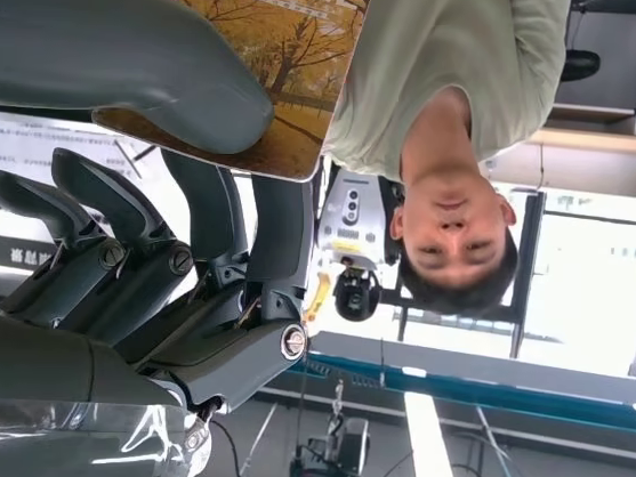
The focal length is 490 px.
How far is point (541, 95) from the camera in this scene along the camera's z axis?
2.487 feet

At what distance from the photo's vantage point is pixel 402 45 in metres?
0.73

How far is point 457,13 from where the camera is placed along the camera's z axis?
72.9 centimetres

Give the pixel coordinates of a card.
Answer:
(282,58)

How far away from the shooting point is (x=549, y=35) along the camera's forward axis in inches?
28.94
